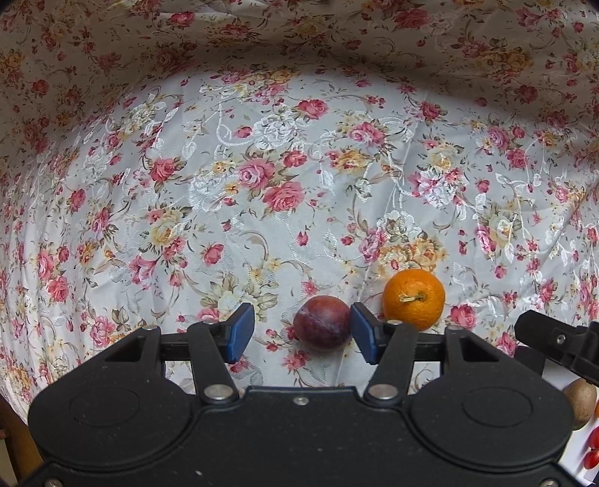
Checking the surface at (97,86) against the surface at (155,308), the farther from the camera turns out to be the surface at (97,86).
The camera is separated from the surface at (426,177) by 0.209 m.
The surface at (161,309) sits 0.185 m from the camera.
The surface at (168,244) sits 0.196 m from the camera.
